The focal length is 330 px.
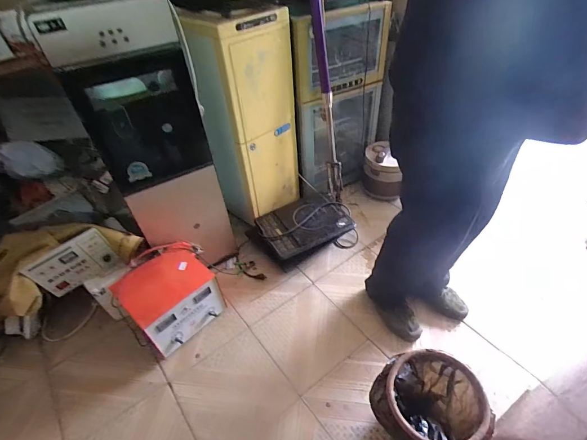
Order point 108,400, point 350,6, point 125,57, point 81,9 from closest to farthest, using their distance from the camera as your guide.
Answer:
point 81,9 < point 125,57 < point 108,400 < point 350,6

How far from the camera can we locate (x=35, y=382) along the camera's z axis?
1.013m

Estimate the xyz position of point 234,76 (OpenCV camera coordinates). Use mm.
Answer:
(-183, -445, 1060)

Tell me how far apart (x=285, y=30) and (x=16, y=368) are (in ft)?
4.678

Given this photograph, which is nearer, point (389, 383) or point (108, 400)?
point (389, 383)

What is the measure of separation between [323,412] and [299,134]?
3.419ft

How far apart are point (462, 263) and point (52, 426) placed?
1.508 m

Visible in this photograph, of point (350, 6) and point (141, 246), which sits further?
point (350, 6)

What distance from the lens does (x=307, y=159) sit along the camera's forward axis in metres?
1.512

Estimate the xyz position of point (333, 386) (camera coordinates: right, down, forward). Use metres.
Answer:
(0.128, 0.526, 1.018)

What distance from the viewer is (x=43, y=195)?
1162 mm

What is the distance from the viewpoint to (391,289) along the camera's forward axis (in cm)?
113.8

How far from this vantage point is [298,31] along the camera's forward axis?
1165mm

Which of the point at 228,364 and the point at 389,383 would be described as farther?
the point at 228,364

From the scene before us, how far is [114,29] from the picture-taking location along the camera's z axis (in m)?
0.765

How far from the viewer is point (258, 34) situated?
3.505 feet

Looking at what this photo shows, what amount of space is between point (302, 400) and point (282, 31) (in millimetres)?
1192

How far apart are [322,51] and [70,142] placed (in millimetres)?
1017

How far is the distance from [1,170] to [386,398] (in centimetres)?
119.1

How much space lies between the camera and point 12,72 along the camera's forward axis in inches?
39.09

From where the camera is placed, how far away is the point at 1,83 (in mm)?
968

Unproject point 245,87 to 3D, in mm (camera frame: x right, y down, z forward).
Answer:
(-153, -432, 1110)

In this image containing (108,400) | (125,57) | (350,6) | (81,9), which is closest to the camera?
(81,9)
